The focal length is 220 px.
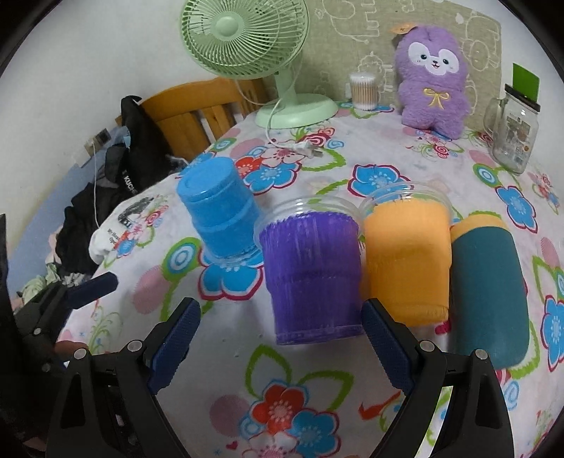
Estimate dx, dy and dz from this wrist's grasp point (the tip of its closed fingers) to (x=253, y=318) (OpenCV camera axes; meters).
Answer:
(-0.023, 0.025, 0.035)

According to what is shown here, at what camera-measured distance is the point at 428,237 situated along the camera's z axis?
0.348ft

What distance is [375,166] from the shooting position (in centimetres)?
24.2

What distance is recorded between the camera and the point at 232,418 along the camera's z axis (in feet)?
0.382

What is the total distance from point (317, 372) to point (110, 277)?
0.189m

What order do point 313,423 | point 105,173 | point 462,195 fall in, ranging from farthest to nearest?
point 105,173 > point 462,195 > point 313,423

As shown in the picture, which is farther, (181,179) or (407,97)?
(407,97)

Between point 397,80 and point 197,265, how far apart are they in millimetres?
484

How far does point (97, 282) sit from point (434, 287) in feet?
0.816

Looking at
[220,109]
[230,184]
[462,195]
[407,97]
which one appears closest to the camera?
[230,184]

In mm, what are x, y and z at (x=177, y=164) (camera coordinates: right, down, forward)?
(-447, -331, 825)

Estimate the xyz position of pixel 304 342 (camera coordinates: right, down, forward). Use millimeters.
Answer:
(13, 55, 108)

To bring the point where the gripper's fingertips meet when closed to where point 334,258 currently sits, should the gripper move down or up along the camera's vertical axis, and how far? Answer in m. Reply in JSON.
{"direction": "up", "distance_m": 0.027}

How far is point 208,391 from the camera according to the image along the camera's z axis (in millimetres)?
132

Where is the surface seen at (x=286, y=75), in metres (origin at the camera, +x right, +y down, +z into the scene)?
(0.010, -0.313, 0.324)

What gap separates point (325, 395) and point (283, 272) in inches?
3.58

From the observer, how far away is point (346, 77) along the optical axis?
0.357 metres

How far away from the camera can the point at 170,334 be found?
0.078 m

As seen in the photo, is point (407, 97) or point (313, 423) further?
point (407, 97)

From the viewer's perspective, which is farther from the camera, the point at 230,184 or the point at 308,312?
the point at 230,184

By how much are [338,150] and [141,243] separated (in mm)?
303

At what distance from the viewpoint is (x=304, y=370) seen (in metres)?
0.131

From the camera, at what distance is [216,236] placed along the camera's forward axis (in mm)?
176

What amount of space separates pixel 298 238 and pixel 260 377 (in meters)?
0.104

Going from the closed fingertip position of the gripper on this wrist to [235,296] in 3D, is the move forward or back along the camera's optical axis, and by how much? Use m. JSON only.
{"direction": "forward", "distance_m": 0.051}

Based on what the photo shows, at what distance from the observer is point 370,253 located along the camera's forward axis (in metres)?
0.128

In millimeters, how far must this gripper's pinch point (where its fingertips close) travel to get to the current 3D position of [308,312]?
25
